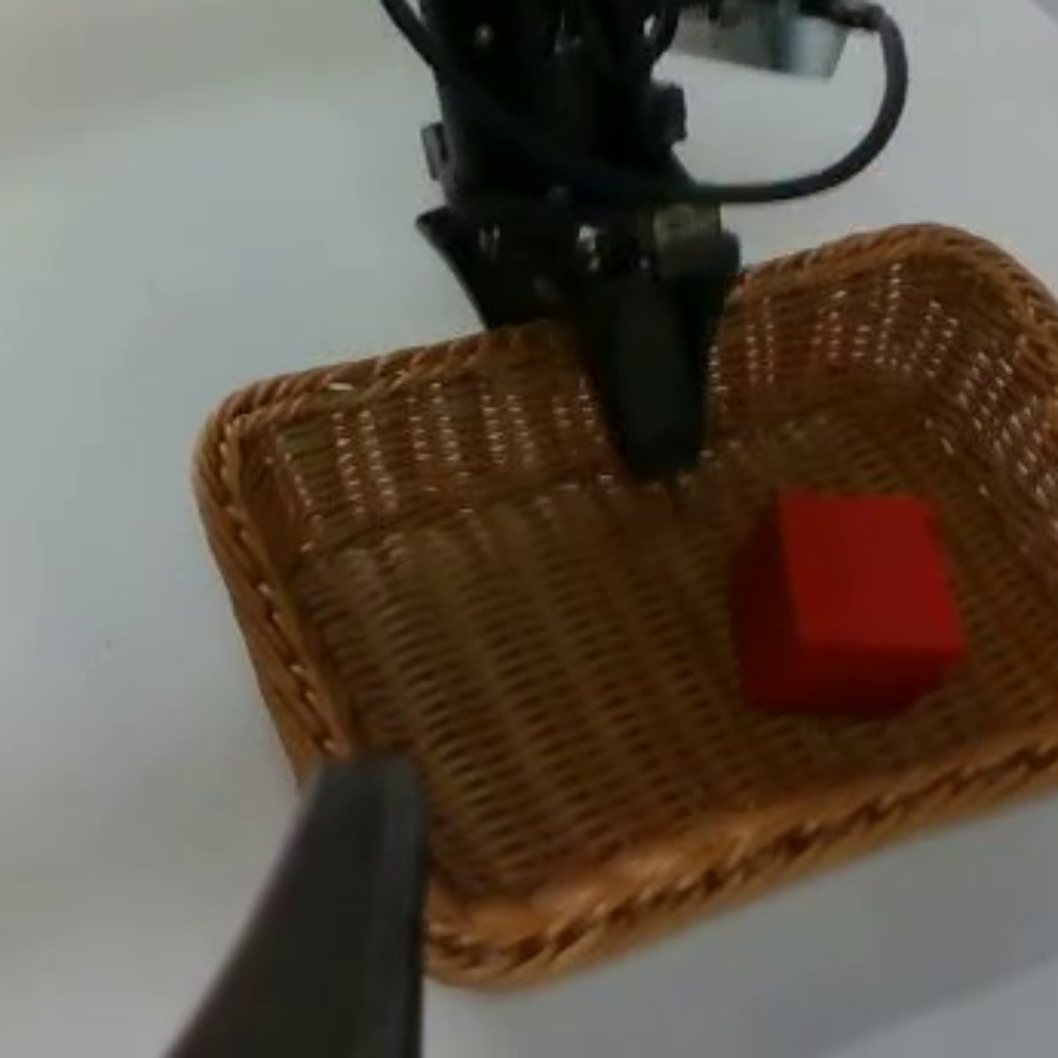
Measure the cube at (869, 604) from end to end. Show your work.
True span ≈ 6.9 cm
Edges: (731, 604), (958, 604)
Span in the image = 958 - 731 = 227 px
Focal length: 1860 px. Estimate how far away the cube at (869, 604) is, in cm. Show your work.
Depth = focal length * true span / span in the image = 1860 * 6.9 / 227 = 56.5 cm
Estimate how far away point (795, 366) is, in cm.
64.3
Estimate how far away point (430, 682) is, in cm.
57.5
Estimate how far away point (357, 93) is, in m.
0.752
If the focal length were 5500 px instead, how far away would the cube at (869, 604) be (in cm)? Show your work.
Depth = focal length * true span / span in the image = 5500 * 6.9 / 227 = 167.2 cm
